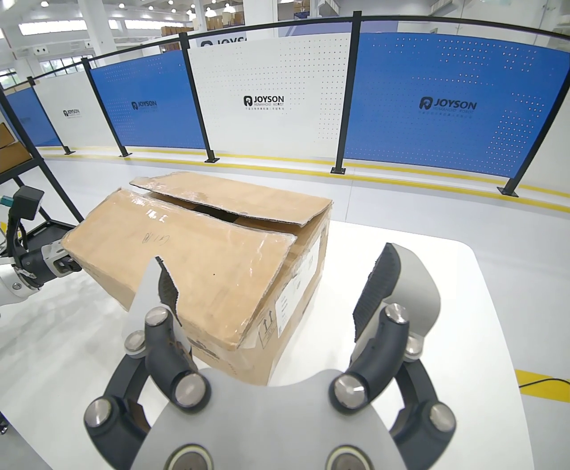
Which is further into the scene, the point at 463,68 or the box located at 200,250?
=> The point at 463,68 lies farther out.
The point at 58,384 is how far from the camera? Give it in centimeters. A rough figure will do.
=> The point at 58,384 sits about 29 cm away.
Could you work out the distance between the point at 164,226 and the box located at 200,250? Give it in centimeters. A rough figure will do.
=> My estimate is 7 cm.
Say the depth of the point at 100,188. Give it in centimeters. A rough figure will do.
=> Somewhere near 216 cm.
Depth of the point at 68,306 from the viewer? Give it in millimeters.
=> That's 395 mm.
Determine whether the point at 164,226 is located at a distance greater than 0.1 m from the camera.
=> Yes
